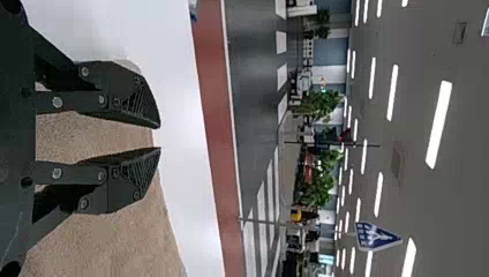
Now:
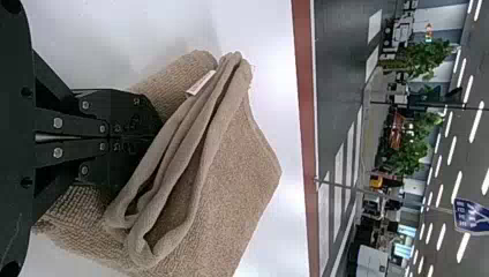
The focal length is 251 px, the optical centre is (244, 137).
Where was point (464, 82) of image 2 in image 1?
[352, 124]
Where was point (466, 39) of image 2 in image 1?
[349, 91]
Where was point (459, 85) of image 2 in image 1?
[349, 127]
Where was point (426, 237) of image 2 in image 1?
[341, 262]
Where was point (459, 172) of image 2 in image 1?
[358, 199]
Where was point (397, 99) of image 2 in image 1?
[306, 139]
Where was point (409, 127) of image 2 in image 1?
[318, 163]
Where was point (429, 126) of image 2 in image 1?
[333, 161]
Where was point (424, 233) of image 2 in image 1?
[340, 259]
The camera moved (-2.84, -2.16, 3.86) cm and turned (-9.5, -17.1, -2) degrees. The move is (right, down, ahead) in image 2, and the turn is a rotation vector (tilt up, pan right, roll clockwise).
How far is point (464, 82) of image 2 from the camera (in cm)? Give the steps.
Same point in image 1: (352, 124)
Lens distortion: small
With the camera's turn undone = (352, 124) rotated by (9.5, 17.1, 2) degrees = (463, 80)
Parallax in y = 80 - 82 = -2 px, too small to triangulate
Depth ≈ 592.1 cm
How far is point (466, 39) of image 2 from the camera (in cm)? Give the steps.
Same point in image 1: (349, 91)
Lens distortion: small
With the camera's turn undone = (349, 91) rotated by (9.5, 17.1, 2) degrees = (465, 37)
Parallax in y = 37 - 39 = -2 px, too small to triangulate
Depth ≈ 595.2 cm
